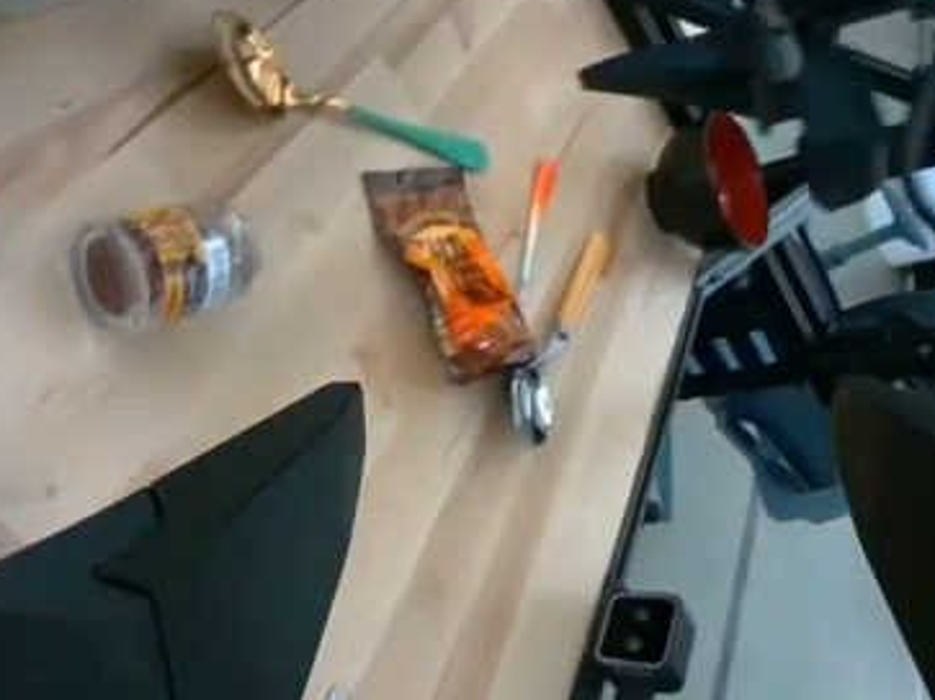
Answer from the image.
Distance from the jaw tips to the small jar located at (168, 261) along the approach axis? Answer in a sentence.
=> The gripper's remaining advance to be level with the small jar located at (168, 261) is 6.5 inches.
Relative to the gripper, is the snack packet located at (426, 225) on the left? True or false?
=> true
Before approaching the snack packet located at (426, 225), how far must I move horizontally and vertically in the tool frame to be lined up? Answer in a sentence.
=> It's 2.6 inches to the left and 3.0 inches down in the gripper's frame.
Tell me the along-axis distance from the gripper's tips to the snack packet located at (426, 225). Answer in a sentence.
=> The fingertips would draw even with the snack packet located at (426, 225) after a forward move of 13.0 inches.
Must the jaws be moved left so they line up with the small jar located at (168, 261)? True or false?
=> true
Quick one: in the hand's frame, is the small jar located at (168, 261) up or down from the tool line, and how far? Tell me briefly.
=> Go 1.5 inches down.
